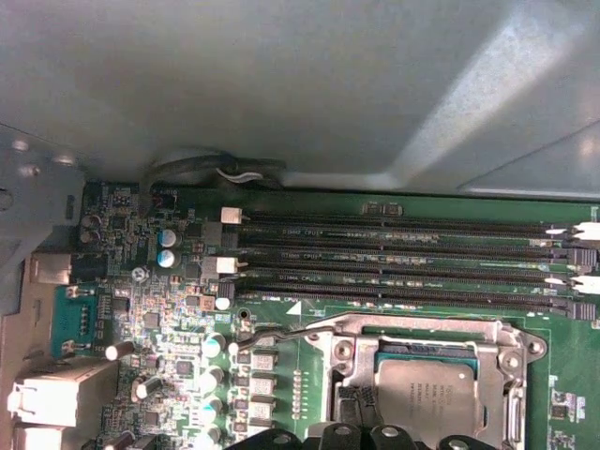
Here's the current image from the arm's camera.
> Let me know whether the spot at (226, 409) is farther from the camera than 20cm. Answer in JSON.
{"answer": false}
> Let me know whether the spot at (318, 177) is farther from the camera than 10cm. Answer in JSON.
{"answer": true}
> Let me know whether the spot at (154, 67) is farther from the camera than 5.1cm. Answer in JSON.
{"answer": true}
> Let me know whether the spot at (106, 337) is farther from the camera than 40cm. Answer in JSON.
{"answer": false}
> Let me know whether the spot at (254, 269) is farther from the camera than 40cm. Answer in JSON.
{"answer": false}
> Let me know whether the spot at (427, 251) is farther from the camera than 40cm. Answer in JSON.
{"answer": false}
